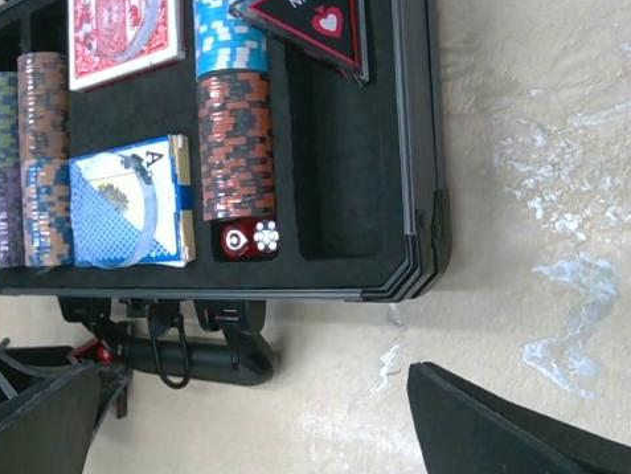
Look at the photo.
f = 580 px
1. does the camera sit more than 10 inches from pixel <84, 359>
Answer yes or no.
Yes
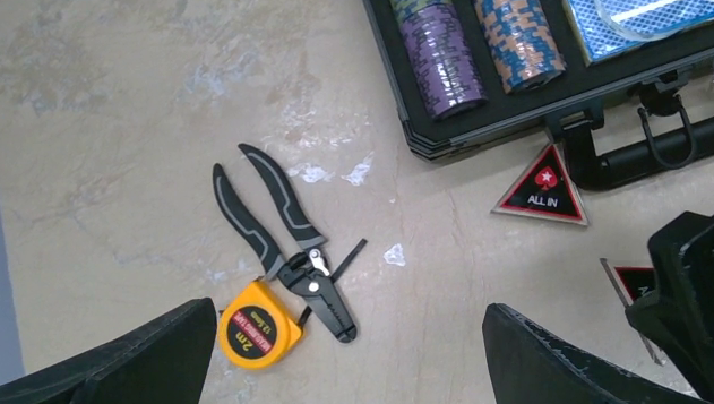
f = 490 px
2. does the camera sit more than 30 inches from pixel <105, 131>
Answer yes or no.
No
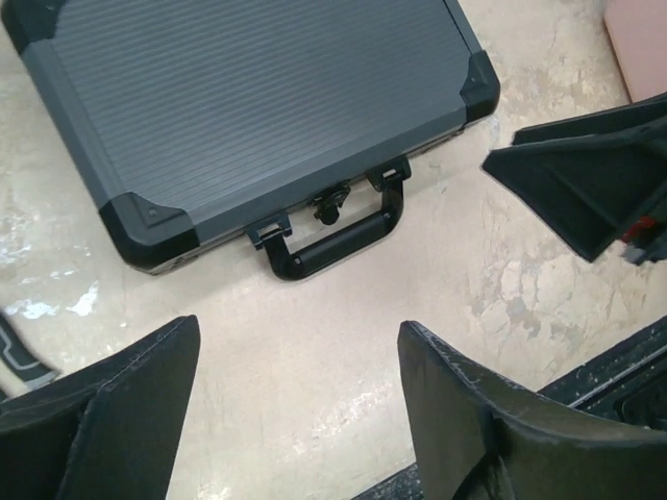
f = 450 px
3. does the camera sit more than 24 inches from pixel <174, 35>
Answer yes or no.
No
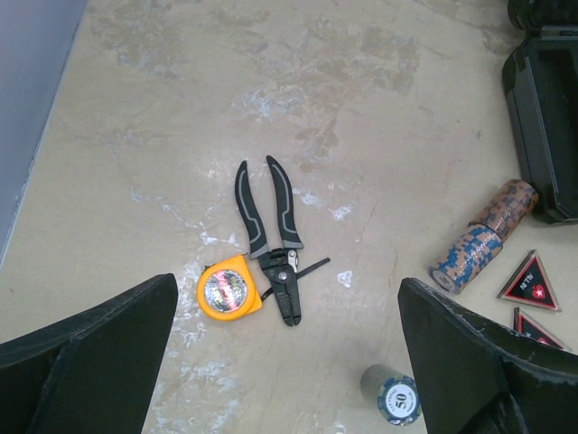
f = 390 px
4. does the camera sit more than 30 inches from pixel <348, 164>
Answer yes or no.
No
